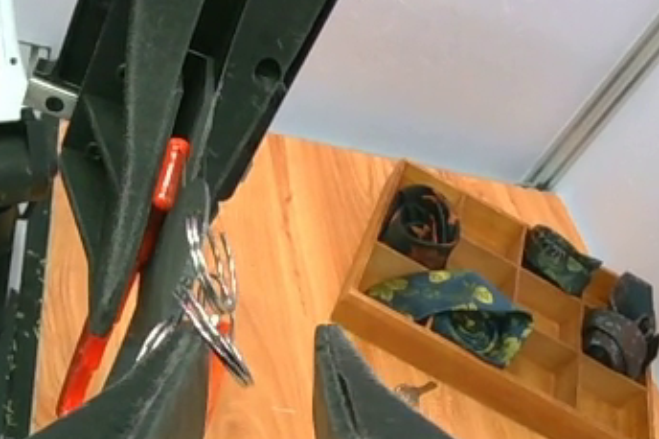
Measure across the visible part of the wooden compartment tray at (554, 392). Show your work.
True size ≈ 35.4 cm
Edges: (364, 238), (650, 393)
Size in pixels = √((650 − 364)² + (393 − 238)²) = 325 px
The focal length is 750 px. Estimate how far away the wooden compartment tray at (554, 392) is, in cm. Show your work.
Depth = focal length × true size ÷ size in pixels = 750 × 35.4 ÷ 325 = 81.7 cm
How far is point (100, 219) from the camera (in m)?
0.223
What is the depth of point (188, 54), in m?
0.210
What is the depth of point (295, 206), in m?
0.855
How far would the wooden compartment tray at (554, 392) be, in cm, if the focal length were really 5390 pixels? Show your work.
Depth = focal length × true size ÷ size in pixels = 5390 × 35.4 ÷ 325 = 587.1 cm
